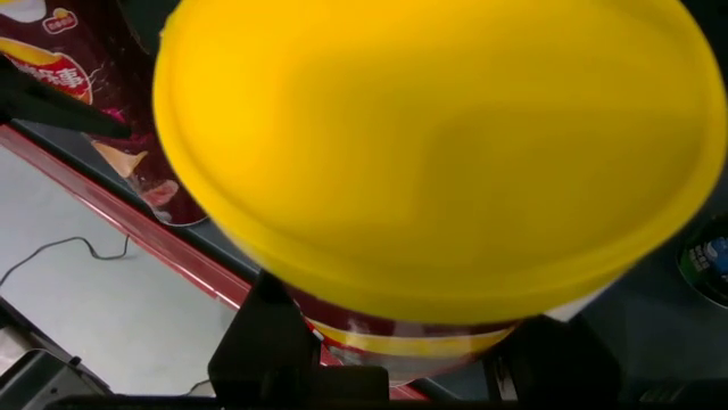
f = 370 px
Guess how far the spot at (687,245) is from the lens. The spot at (687,245) sits about 26.8 centimeters away.
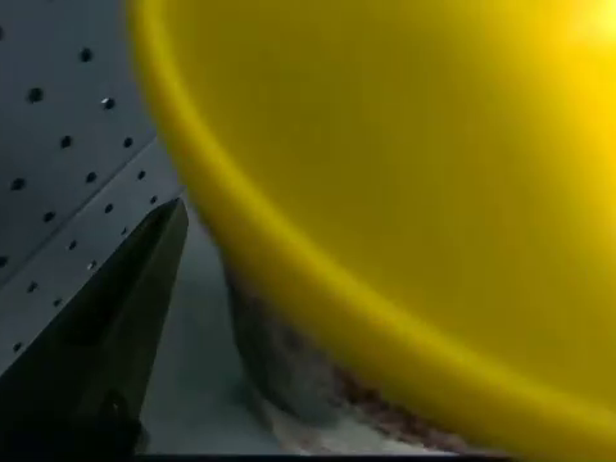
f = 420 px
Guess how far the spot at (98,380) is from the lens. The spot at (98,380) sits about 7.4 centimeters away.
